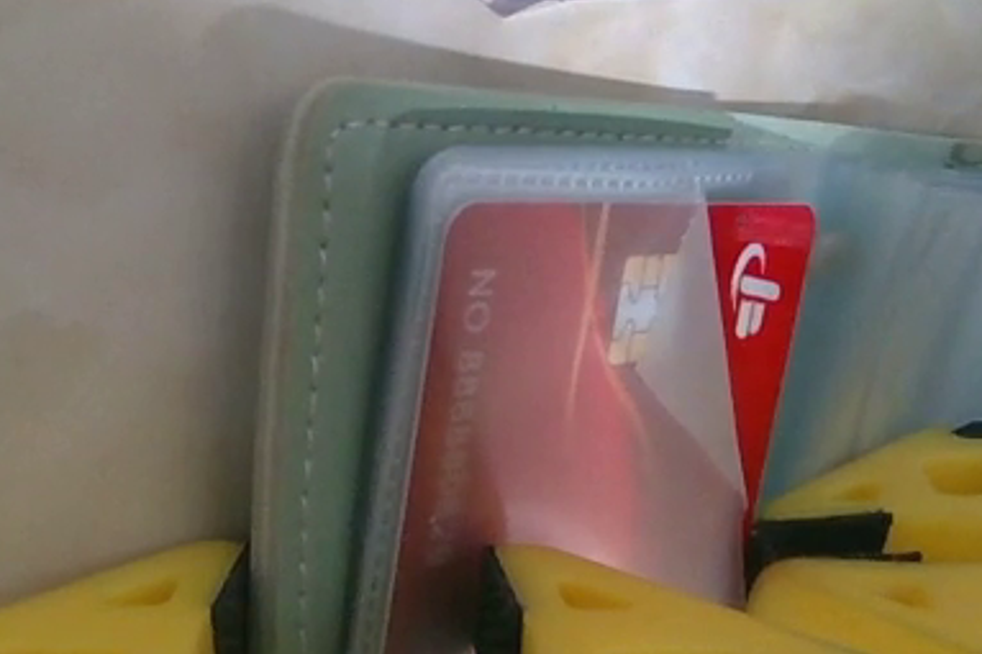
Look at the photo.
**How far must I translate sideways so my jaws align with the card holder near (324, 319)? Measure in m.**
left: 0.004 m

